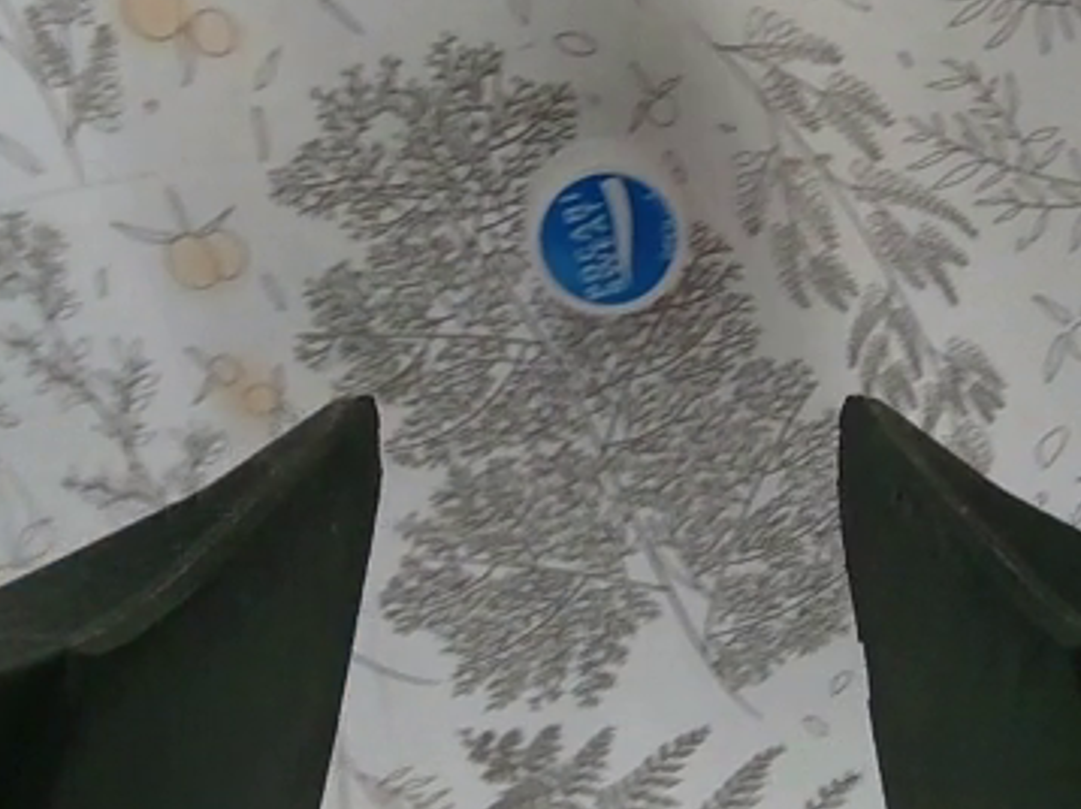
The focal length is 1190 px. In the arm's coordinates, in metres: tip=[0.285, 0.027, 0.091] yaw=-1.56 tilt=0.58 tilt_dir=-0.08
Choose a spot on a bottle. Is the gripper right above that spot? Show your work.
Bottle: at (605, 206)
Where the gripper would land: (591, 271)
Gap right in the image ≈ 0.002 m
Gap up in the image ≈ 0.012 m
Image right, in the arm's axes = (cos(yaw), sin(yaw)) = (cos(-1.56), sin(-1.56)) = (0.011, -1.000)
Image up, in the arm's axes = (-sin(yaw), cos(yaw)) = (1.000, 0.011)
Move = gap right × image right + gap up × image up = 0.002 × (0.011, -1.000) + 0.012 × (1.000, 0.011) = (0.012, -0.002) m
Target = tip + move = (0.285, 0.027) + (0.012, -0.002) = (0.297, 0.025) m
Distance to move = √(0.012² + (-0.002)²) = 0.012 m
Lined up (within 0.02 m)? 0.012 < 0.02, so yes
